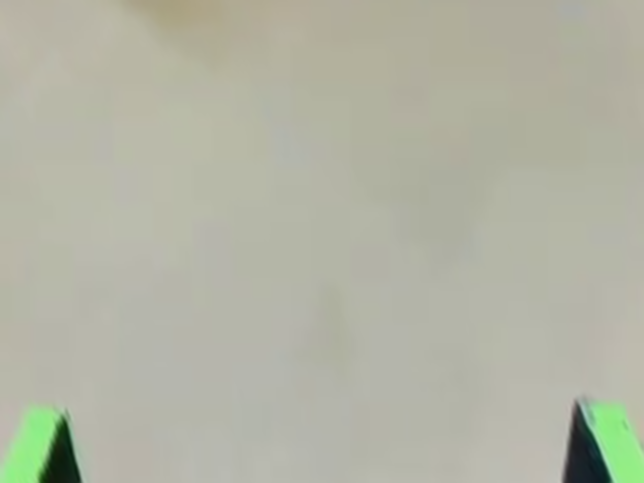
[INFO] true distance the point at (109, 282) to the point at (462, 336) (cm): 21.1
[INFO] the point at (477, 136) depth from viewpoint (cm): 52.7
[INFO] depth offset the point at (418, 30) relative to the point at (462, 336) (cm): 7.8
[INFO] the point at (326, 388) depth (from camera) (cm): 48.7
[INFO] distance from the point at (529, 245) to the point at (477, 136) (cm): 7.5
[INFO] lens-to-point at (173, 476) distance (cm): 48.2
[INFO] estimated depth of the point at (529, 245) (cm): 49.7
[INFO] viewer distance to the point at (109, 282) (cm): 53.2
